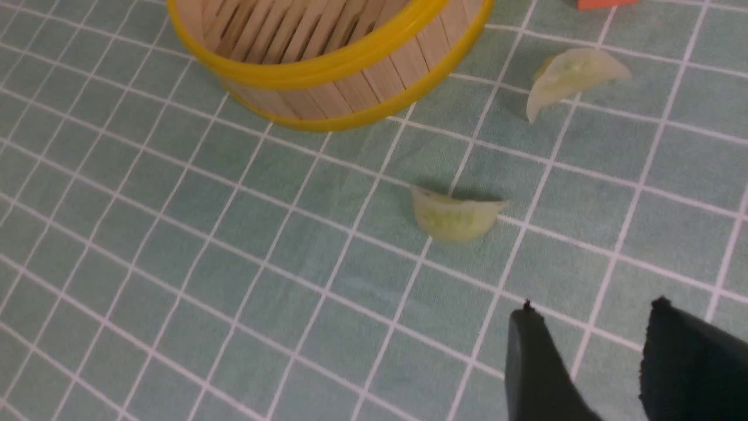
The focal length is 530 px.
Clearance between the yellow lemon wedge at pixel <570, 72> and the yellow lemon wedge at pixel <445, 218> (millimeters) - 58 mm
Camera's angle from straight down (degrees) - 29 deg
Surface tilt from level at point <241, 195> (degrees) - 0 deg
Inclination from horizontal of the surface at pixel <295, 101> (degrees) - 90 deg
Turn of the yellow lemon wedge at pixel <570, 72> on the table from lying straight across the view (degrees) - 18 deg
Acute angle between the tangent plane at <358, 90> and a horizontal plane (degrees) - 89 deg
